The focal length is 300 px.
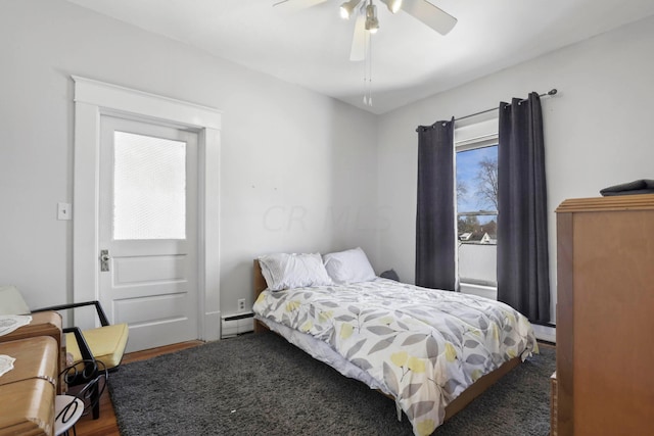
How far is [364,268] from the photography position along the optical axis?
3322mm

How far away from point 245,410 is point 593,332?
1.65m

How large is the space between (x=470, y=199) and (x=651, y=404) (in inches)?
110

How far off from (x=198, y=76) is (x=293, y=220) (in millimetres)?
1670

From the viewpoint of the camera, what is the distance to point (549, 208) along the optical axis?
2.69 metres

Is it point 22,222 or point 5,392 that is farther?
point 22,222

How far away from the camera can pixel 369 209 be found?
13.5 ft

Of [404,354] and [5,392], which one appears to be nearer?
[5,392]

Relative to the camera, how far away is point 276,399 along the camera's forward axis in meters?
1.79

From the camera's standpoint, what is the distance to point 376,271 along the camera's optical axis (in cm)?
416

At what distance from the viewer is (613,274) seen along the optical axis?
764 mm

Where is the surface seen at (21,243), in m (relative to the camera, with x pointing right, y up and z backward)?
(-2.04, -0.17, -2.02)

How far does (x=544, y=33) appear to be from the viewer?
2.45 meters

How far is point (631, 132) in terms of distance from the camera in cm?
231

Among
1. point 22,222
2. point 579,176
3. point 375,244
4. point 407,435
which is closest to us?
point 407,435

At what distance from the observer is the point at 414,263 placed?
373 centimetres

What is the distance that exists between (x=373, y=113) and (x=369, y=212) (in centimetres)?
138

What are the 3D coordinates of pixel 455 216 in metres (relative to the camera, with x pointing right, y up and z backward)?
(1.43, 0.01, -3.36)

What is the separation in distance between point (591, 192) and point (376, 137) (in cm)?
248

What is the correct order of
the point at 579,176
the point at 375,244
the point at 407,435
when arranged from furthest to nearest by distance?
1. the point at 375,244
2. the point at 579,176
3. the point at 407,435

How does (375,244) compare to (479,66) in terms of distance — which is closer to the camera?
(479,66)

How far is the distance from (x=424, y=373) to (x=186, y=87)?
9.42 ft

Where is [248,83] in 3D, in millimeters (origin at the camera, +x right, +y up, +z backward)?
(-794, 1370, -3068)
